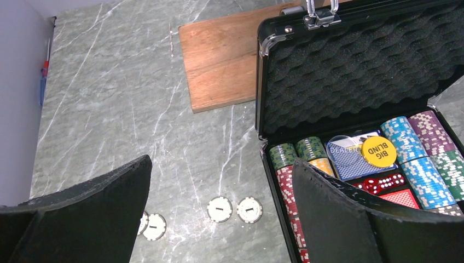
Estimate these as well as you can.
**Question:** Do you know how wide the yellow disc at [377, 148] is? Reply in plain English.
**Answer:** To grasp the yellow disc at [377, 148], the gripper must open about 0.052 m.

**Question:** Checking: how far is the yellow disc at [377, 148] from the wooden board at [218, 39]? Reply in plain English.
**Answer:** Measured in 3D, the distance from the yellow disc at [377, 148] to the wooden board at [218, 39] is 0.367 m.

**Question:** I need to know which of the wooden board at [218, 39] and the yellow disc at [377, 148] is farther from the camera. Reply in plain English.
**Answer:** Between the wooden board at [218, 39] and the yellow disc at [377, 148], the more distant from the lens is the wooden board.

